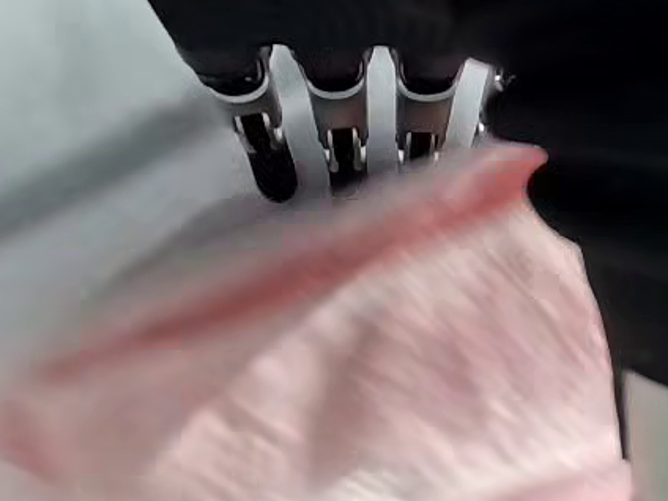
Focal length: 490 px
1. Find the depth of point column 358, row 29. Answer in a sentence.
It's 81 mm away.
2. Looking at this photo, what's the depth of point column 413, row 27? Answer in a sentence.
The camera is 78 mm from point column 413, row 27.
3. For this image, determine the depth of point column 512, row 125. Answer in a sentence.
I'd estimate 72 mm.
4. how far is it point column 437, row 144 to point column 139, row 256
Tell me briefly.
Close to 130 mm.
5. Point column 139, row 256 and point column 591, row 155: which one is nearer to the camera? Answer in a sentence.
Point column 591, row 155 is closer.
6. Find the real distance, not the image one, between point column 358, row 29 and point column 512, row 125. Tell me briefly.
Somewhere around 30 mm.
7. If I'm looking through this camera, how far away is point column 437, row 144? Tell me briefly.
Maybe 152 mm.
